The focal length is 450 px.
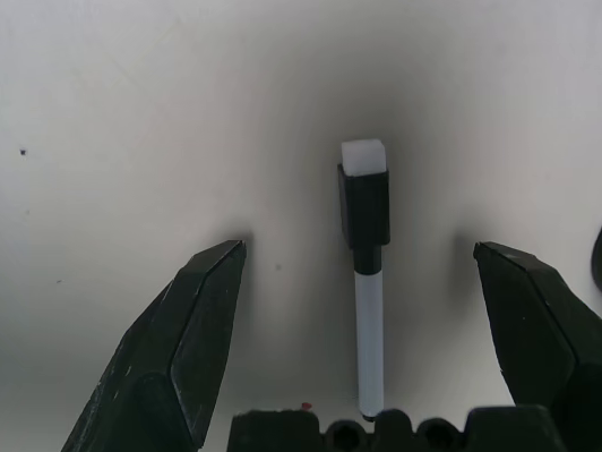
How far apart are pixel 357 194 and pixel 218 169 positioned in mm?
37

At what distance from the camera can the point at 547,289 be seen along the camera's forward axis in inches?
3.61

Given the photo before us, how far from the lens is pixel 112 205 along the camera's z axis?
0.391ft

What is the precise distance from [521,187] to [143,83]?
110 millimetres

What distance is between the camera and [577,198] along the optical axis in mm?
137

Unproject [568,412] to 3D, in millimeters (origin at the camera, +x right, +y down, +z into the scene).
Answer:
(50, 35, 80)

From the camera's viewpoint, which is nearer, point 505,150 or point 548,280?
point 548,280

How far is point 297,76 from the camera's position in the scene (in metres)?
0.110

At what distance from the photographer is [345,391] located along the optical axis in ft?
0.533

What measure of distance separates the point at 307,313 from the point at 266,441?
8.3 cm

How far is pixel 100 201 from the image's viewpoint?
11.8cm

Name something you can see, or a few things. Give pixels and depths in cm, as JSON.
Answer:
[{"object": "pen", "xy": [363, 289], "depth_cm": 13.4}]

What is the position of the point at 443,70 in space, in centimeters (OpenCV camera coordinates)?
(3.7, -4.0, 11.3)

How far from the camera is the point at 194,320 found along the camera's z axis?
0.290ft

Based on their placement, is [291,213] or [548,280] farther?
[291,213]

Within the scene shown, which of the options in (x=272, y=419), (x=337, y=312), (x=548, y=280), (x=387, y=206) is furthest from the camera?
(x=337, y=312)

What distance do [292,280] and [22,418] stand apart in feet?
0.334

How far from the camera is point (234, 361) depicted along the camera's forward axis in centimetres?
14.9
